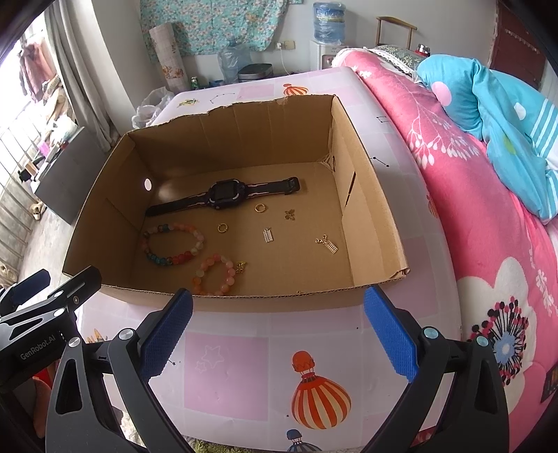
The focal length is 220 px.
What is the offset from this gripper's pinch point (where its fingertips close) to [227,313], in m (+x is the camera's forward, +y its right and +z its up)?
(0.089, -0.054, -0.054)

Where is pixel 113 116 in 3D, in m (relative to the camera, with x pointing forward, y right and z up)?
(1.189, -1.334, 0.936)

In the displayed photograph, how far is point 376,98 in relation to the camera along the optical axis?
16.06 inches

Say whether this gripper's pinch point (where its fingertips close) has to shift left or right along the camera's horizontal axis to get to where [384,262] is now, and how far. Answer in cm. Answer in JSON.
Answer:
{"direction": "right", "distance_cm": 7.4}

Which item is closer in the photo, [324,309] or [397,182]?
[324,309]

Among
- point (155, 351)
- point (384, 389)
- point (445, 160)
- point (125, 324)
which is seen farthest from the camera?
point (445, 160)

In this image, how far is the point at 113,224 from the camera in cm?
22.3

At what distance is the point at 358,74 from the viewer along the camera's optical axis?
471 millimetres

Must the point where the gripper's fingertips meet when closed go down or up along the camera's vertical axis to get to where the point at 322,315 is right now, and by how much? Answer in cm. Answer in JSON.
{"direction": "down", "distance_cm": 5.2}

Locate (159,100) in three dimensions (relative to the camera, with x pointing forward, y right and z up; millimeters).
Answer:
(1307, -943, 1058)

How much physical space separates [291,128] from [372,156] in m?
0.14

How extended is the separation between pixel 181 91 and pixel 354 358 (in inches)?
80.69

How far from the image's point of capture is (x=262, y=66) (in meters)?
1.31

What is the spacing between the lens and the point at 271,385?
0.18 m

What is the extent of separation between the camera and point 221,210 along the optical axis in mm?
282

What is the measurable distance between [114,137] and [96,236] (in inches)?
70.67

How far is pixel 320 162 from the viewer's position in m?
0.31

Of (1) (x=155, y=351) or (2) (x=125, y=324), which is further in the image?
(2) (x=125, y=324)

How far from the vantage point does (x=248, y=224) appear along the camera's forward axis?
26.8 cm

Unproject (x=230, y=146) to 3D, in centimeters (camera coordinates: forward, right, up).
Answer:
(28.2, -6.5, 11.9)

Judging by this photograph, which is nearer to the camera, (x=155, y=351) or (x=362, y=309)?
(x=155, y=351)

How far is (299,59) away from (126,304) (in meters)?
2.09

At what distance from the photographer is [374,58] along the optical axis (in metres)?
0.48

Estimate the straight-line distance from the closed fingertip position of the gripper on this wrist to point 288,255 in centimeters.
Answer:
11.5

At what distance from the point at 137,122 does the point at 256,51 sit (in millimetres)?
1146

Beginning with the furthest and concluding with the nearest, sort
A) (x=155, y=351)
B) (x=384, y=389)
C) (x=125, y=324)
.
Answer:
(x=125, y=324) → (x=384, y=389) → (x=155, y=351)

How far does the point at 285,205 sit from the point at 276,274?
0.09 meters
